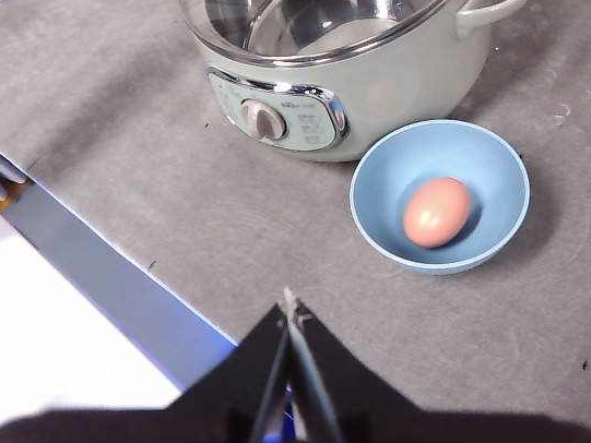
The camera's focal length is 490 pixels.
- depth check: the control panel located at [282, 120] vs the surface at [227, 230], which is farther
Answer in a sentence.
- I'd go with the surface at [227, 230].
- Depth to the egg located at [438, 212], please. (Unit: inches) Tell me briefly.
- Approximately 14.1 in.
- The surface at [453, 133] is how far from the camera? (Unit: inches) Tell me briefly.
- Somewhere near 14.6 in.
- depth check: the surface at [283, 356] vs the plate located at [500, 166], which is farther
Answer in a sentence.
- The plate located at [500, 166] is the more distant one.
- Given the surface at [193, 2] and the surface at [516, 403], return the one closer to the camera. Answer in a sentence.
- The surface at [516, 403] is closer.
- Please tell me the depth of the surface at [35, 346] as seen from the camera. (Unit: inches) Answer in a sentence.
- It's about 18.0 in away.
